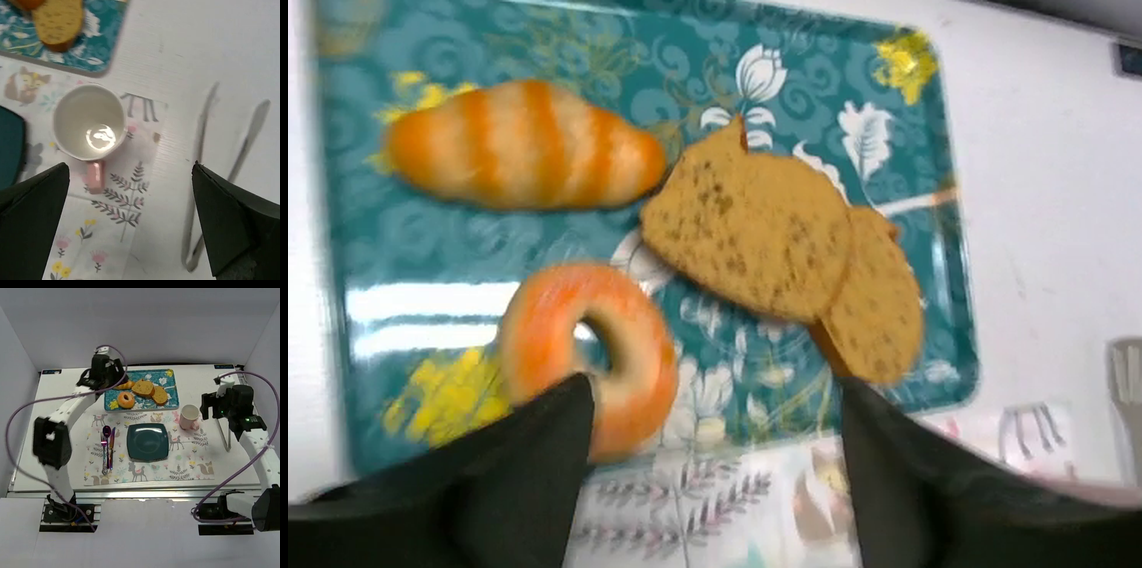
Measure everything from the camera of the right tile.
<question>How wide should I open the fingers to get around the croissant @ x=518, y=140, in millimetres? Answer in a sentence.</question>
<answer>The width across the croissant @ x=518, y=140 works out to 61 mm.</answer>
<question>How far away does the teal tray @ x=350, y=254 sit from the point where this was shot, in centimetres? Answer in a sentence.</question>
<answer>The teal tray @ x=350, y=254 appears at a camera distance of 27.4 cm.</answer>
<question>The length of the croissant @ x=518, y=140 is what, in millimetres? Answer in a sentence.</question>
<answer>The real-world length of the croissant @ x=518, y=140 comes to approximately 129 mm.</answer>
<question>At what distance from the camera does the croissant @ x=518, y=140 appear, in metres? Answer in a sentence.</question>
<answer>The range from the camera to the croissant @ x=518, y=140 is 0.276 m.</answer>
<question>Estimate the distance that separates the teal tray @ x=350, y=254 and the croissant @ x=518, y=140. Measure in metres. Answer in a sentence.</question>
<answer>The straight-line distance between the teal tray @ x=350, y=254 and the croissant @ x=518, y=140 is 0.094 m.</answer>
